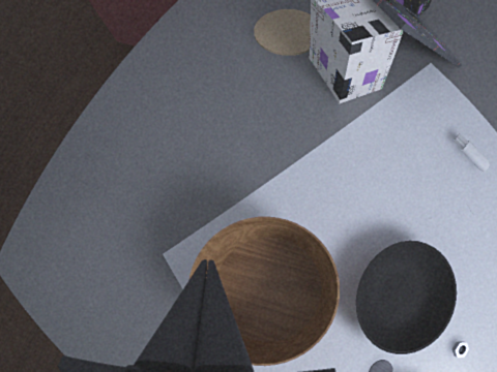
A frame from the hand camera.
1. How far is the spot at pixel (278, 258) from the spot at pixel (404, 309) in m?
0.142 meters.
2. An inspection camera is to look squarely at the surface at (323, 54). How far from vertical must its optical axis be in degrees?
90 deg.
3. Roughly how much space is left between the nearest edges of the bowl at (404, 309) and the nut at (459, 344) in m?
0.043 meters.
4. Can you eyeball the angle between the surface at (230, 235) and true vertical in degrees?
2 deg.
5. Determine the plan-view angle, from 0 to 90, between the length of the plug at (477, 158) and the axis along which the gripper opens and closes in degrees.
49 deg.
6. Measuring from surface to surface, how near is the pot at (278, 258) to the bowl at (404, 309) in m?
0.025 meters.
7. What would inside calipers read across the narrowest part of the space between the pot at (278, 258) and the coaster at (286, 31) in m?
0.235 meters.
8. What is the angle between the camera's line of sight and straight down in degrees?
20 deg.
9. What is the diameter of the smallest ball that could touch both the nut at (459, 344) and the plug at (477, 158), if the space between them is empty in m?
0.193 meters.
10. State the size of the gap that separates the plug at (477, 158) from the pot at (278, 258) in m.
0.220 meters.
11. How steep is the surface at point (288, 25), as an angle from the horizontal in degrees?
0 deg.
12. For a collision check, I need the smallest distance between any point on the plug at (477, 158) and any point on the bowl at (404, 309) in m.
0.128 meters.
